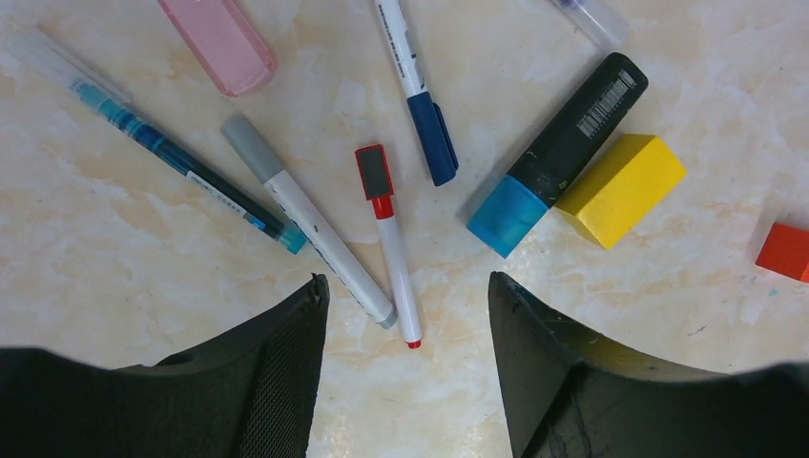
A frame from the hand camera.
[request] Forward distance along the tool axis, fingertips to the blue cap at (509, 214)?
(A) 2.2 centimeters
(B) 4.8 centimeters
[reply] B
[request] Forward distance along the tool axis, fingertips to the small cube at (784, 252)?
(A) 6.9 centimeters
(B) 10.0 centimeters
(C) 4.8 centimeters
(D) 14.6 centimeters
[reply] C
[request] Forward distance along the tool axis, fingertips to the white pen at (248, 143)?
(A) 3.2 centimeters
(B) 1.6 centimeters
(C) 6.3 centimeters
[reply] C
[request] Forward distance along the tool axis, fingertips to the yellow block?
(A) 4.9 centimeters
(B) 19.9 centimeters
(C) 12.5 centimeters
(D) 7.9 centimeters
[reply] A
[request] Does the white pen at (248, 143) lie left or right of the jaws?
(A) left
(B) right
[reply] A
[request] Do we move right or left to line up with the blue cap at (509, 214)?
(A) left
(B) right
[reply] B
